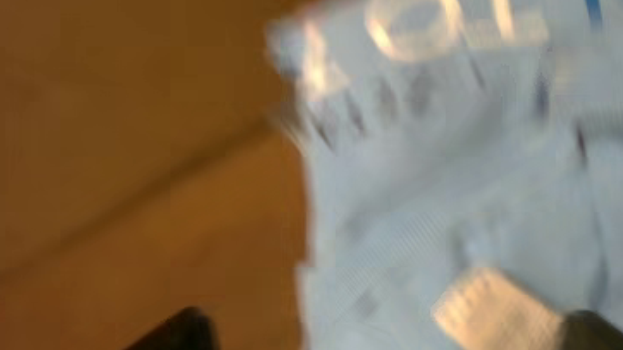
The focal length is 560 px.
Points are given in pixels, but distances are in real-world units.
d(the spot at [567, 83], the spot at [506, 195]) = 54 millimetres.
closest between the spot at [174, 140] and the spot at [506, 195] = The spot at [506, 195].
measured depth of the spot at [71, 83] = 386 millimetres.
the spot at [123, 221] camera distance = 553 millimetres.
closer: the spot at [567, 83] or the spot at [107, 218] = The spot at [567, 83].
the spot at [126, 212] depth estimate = 554 millimetres.
